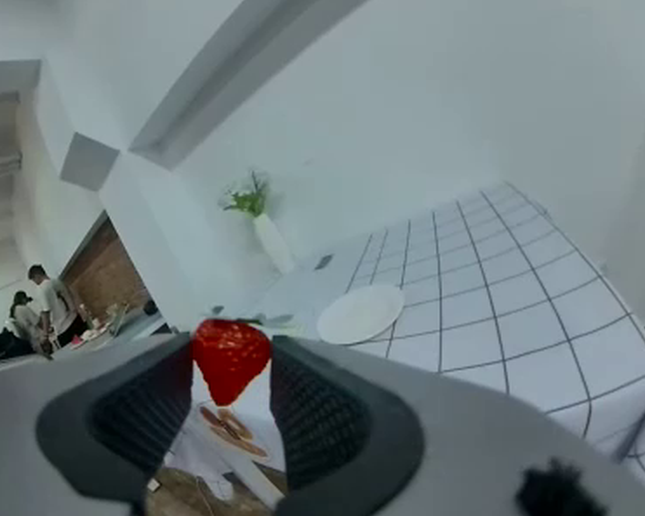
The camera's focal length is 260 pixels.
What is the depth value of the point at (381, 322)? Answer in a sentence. The point at (381, 322) lies at roughly 41.2 cm from the camera.
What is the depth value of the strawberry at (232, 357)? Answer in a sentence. The strawberry at (232, 357) lies at roughly 10.6 cm from the camera.
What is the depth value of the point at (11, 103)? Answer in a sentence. The point at (11, 103) lies at roughly 93.7 cm from the camera.
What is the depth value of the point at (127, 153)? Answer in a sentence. The point at (127, 153) lies at roughly 71.8 cm from the camera.
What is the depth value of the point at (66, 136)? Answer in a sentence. The point at (66, 136) lies at roughly 57.5 cm from the camera.
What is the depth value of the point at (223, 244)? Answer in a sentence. The point at (223, 244) lies at roughly 95.2 cm from the camera.
